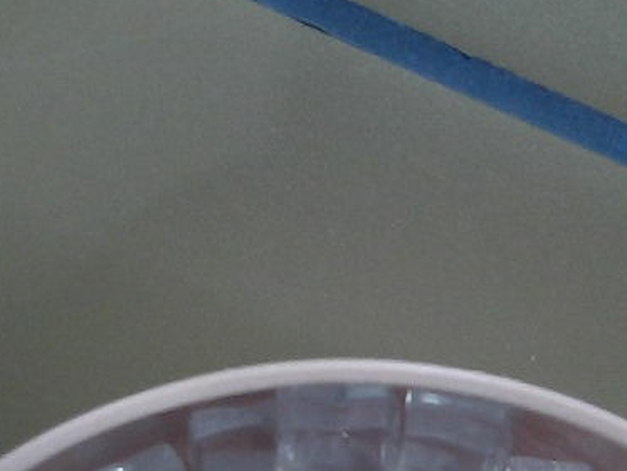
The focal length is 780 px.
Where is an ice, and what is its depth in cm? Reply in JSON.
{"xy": [337, 431], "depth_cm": 16.0}
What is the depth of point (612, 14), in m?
0.202
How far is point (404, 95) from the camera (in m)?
0.206
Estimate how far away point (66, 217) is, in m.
0.213
